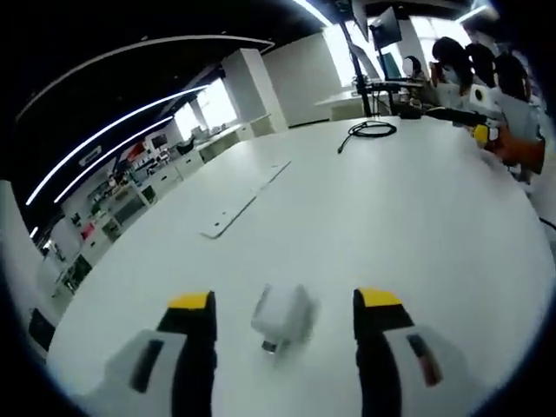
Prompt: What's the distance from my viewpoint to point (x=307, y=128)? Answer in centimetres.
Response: 83.3

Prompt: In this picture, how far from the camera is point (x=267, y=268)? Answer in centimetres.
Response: 21.9

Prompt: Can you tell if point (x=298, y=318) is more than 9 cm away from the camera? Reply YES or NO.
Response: YES

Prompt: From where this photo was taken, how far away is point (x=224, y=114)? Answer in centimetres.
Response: 549.8

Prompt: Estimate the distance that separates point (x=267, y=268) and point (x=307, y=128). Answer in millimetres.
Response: 784

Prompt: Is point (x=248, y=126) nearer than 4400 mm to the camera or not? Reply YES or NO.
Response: YES

